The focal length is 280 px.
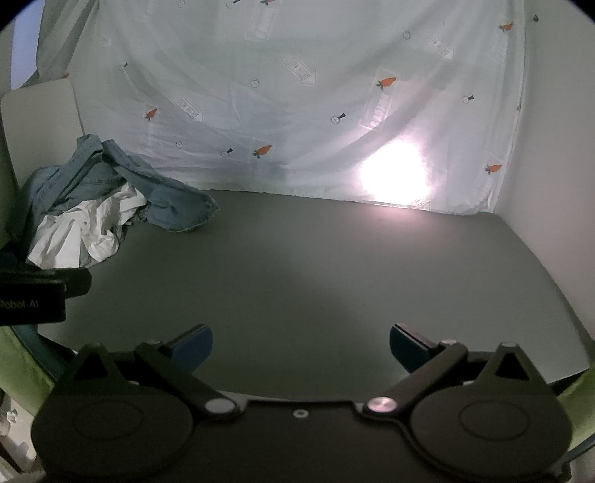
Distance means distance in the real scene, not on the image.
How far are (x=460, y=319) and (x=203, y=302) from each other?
1.515 feet

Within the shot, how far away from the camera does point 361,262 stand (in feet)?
1.885

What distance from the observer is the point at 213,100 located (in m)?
0.756

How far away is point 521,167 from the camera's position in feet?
2.183

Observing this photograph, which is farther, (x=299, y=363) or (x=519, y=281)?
(x=519, y=281)

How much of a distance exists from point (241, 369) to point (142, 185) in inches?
24.89

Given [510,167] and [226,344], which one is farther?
[510,167]

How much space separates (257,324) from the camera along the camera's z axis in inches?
16.74

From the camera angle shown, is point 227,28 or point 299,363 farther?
point 227,28

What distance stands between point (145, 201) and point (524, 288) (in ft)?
3.501

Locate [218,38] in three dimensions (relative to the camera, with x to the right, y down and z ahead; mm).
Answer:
(-263, -681, 629)

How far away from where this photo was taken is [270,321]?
432mm

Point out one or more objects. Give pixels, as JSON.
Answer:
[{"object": "plain white wall", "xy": [558, 149]}]

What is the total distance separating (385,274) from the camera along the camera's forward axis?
1.776ft

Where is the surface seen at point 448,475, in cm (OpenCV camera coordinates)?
(2.6, 3.9, 3.3)

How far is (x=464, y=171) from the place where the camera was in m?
0.776

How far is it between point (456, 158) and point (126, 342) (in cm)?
99.3

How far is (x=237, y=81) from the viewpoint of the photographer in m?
0.715
